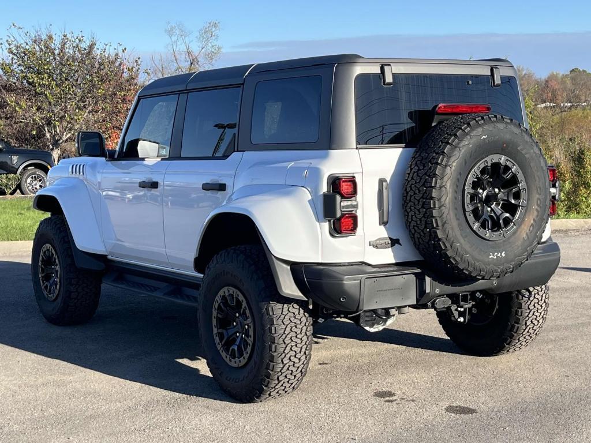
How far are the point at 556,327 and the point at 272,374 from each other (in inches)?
119

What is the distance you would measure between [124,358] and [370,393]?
1922mm

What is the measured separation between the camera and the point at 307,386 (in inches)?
199

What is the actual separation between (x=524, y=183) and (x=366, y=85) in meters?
1.06

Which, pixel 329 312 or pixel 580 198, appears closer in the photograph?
pixel 329 312

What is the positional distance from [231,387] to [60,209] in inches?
124

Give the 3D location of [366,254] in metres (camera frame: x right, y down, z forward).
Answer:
(0.40, 0.18, 4.43)

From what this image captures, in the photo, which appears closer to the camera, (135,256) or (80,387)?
(80,387)

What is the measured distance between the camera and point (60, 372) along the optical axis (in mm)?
5438

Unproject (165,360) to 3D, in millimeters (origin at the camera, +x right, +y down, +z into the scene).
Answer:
(-938, 1000, 5723)

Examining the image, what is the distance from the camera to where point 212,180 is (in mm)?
5191

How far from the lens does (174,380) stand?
17.1 feet

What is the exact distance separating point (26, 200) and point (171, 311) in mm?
11008

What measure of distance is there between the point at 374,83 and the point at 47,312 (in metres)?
3.81

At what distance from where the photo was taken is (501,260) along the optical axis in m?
4.45

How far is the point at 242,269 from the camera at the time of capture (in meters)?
4.68

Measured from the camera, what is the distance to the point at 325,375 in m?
5.28

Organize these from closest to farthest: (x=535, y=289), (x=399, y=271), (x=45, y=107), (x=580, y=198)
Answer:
(x=399, y=271)
(x=535, y=289)
(x=580, y=198)
(x=45, y=107)

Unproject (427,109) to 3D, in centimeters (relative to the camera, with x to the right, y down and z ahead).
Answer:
(80, -68, 481)

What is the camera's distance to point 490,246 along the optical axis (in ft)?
14.5

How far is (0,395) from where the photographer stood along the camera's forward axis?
4918 millimetres

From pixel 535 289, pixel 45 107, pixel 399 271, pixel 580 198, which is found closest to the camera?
pixel 399 271

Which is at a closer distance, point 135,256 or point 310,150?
point 310,150
